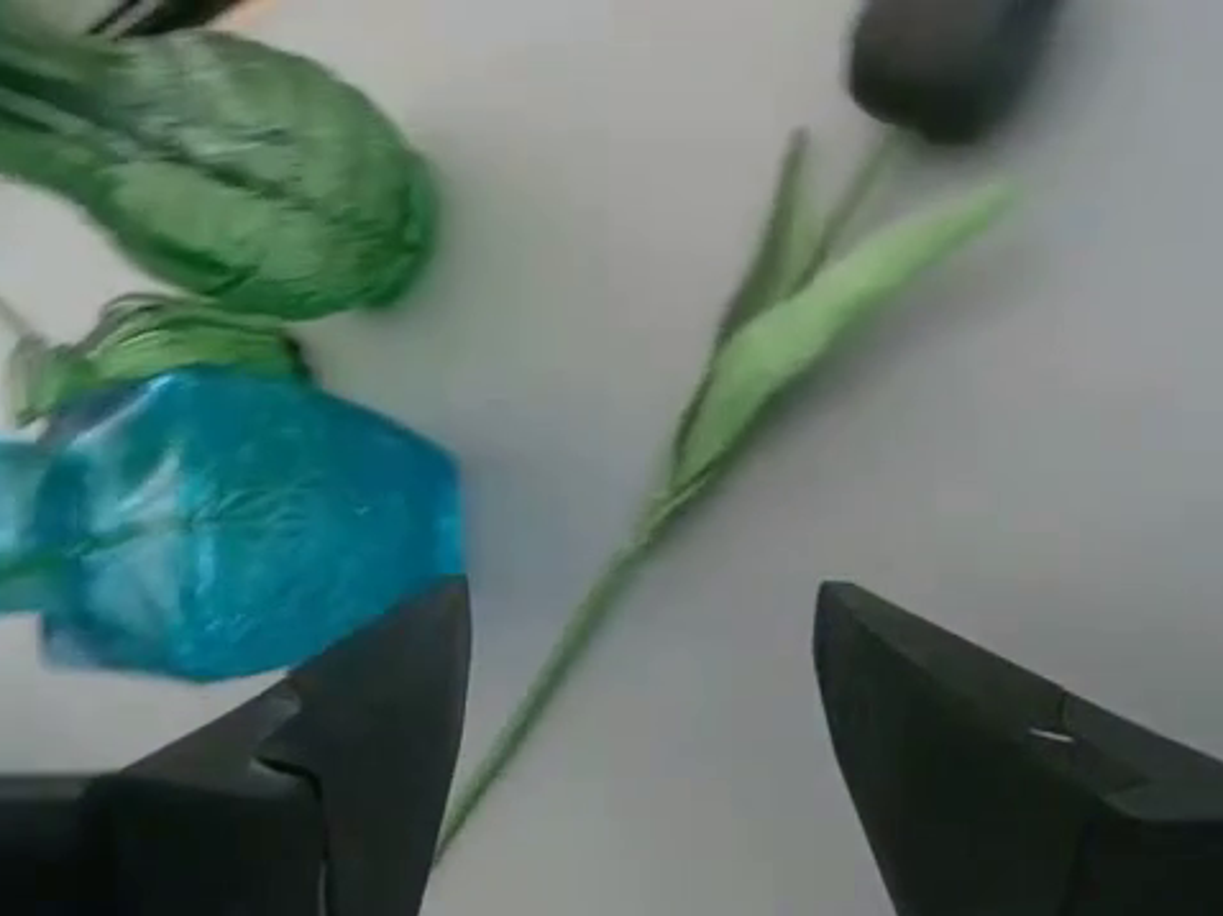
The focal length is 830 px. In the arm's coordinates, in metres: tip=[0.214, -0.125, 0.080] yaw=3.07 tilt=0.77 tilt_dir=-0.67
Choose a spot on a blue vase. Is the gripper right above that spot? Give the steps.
Blue vase: at (223, 507)
Where the gripper would land: (885, 562)
Gap right in the image ≈ -0.103 m
Gap up in the image ≈ 0.012 m
Image right, in the arm's axes = (cos(yaw), sin(yaw)) = (cos(3.07), sin(3.07)) = (-0.997, 0.072)
Image up, in the arm's axes = (-sin(yaw), cos(yaw)) = (-0.072, -0.997)
Move = gap right * image right + gap up * image up = -0.103 * (-0.997, 0.072) + 0.012 * (-0.072, -0.997) = (0.102, -0.019) m
New position = tip + move = (0.214, -0.125) + (0.102, -0.019) = (0.316, -0.144) m
Distance to move = sqrt(0.102^2 + (-0.019)^2) = 0.104 m
Lined up (within 0.02 m)? 0.104 >= 0.02, so no
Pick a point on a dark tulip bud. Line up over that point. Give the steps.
Dark tulip bud: at (945, 52)
Where the gripper would land: (885, 562)
Gap right in the image ≈ 0.019 m
Gap up in the image ≈ 0.101 m
Image right, in the arm's axes = (cos(yaw), sin(yaw)) = (cos(3.07), sin(3.07)) = (-0.997, 0.072)
Image up, in the arm's axes = (-sin(yaw), cos(yaw)) = (-0.072, -0.997)
Move = gap right * image right + gap up * image up = 0.019 * (-0.997, 0.072) + 0.101 * (-0.072, -0.997) = (-0.026, -0.099) m
New position = tip + move = (0.214, -0.125) + (-0.026, -0.099) = (0.188, -0.224) m
Distance to move = sqrt((-0.026)^2 + (-0.099)^2) = 0.102 m
Lined up before moving (within 0.02 m)? 0.102 >= 0.02, so no
